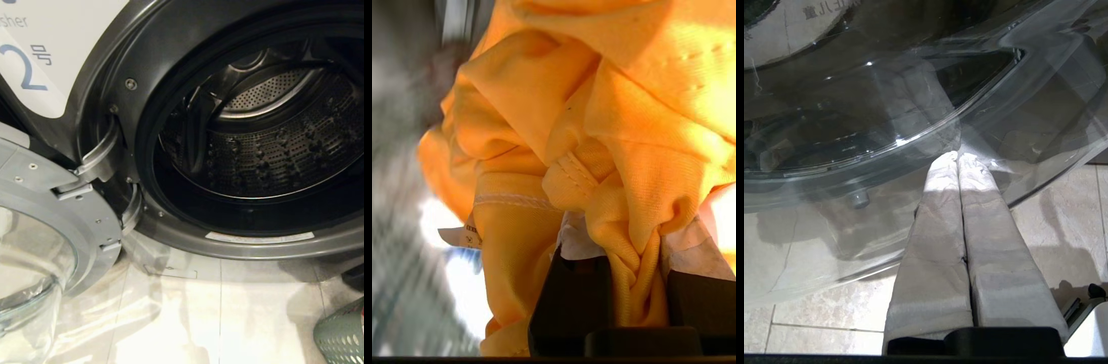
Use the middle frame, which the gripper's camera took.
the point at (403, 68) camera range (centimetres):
54.8
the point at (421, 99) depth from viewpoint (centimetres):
56.0
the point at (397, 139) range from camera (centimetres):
55.7
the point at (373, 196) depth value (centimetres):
55.3
